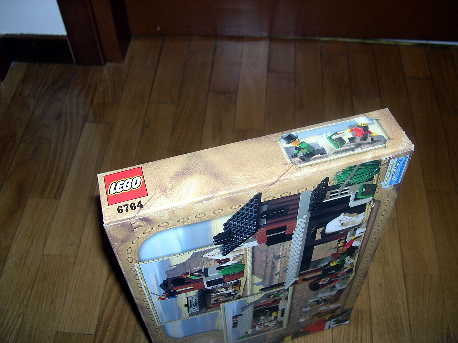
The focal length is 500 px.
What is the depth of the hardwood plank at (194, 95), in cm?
103.6
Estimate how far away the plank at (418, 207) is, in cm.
88.0
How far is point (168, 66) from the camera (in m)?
1.07
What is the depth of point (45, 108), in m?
1.02
